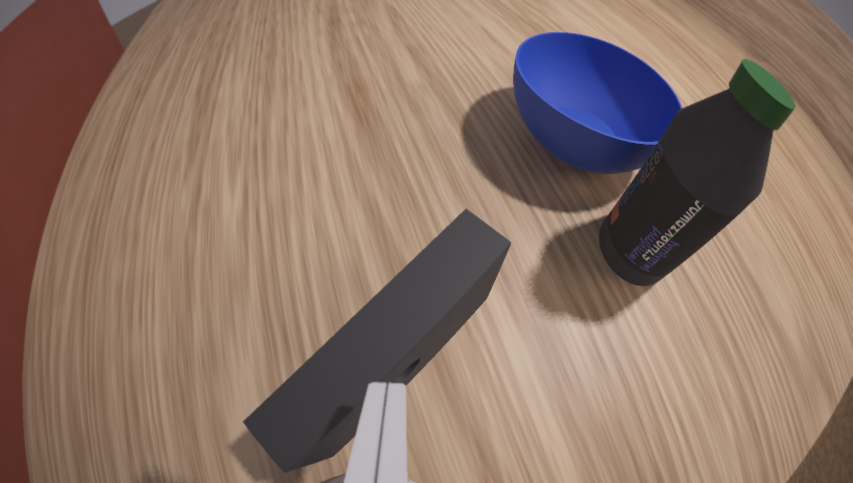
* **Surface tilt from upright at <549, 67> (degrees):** 23
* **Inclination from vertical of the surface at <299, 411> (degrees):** 90
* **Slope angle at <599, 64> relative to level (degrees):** 76
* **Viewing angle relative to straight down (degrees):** 29
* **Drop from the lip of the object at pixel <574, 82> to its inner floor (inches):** 2.2
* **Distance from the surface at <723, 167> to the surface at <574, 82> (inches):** 7.2
